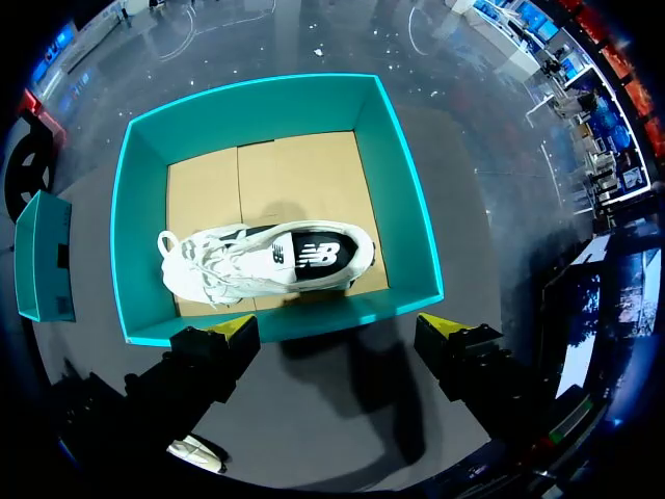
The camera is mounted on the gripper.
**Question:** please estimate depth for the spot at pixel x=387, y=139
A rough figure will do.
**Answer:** approx. 26 centimetres

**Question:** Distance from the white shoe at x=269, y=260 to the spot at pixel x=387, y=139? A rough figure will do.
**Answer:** approx. 21 centimetres

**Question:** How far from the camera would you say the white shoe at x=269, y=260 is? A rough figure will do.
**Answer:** approx. 22 centimetres

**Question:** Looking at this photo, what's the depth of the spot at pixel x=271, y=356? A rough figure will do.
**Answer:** approx. 30 centimetres

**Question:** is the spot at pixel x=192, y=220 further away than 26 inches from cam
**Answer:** nope

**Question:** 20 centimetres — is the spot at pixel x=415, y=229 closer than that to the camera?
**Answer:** nope

